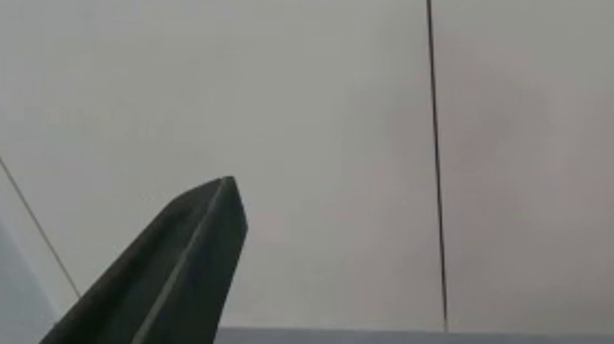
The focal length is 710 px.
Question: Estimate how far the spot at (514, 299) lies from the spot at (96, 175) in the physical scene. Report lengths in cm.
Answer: 43.7cm

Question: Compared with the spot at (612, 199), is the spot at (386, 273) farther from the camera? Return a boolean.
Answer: true

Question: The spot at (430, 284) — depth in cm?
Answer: 74.7cm

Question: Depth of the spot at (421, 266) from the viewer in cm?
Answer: 73.1cm

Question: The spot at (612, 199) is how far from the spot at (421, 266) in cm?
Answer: 21.1cm

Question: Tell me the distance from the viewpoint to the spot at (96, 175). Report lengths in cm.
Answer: 72.5cm

